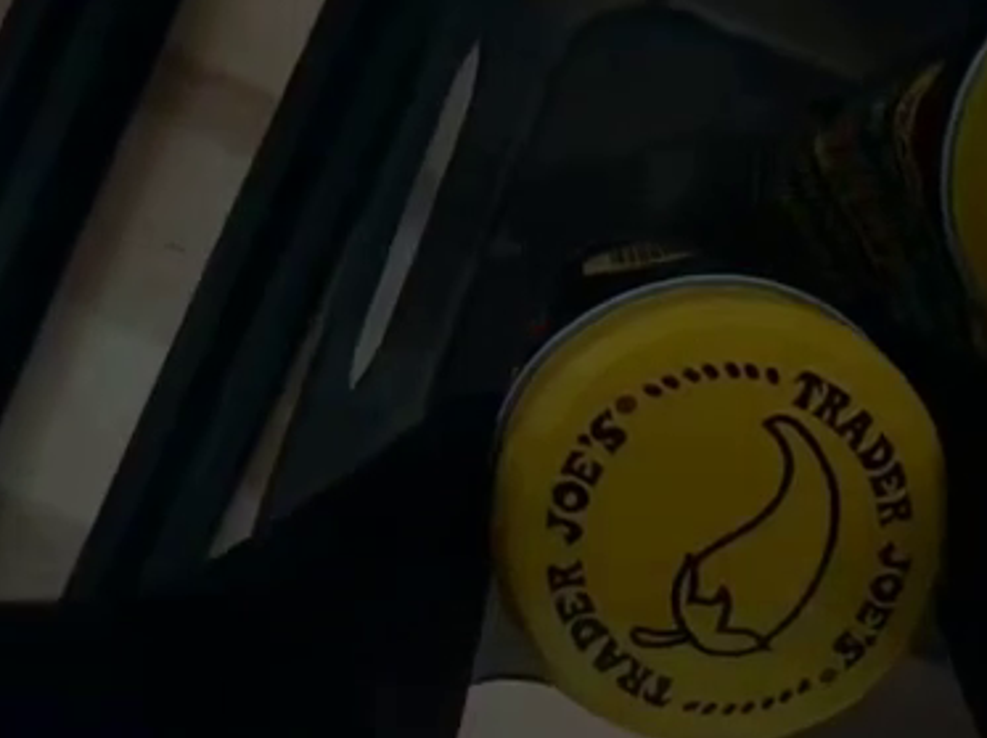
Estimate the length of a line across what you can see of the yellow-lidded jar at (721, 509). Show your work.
Actual size ≈ 4.6 cm
Edges: (493, 509), (943, 509)
Size in pixels = 943 - 493 = 450 px
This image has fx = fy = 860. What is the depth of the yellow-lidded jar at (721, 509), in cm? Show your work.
Depth = focal length × actual size / size in pixels = 860 × 4.6 / 450 = 8.8 cm
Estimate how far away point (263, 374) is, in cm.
18.5
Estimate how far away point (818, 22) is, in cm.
19.1
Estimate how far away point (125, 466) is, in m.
0.183
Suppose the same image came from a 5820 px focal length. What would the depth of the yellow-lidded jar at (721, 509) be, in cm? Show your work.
Depth = focal length × actual size / size in pixels = 5820 × 4.6 / 450 = 59.5 cm
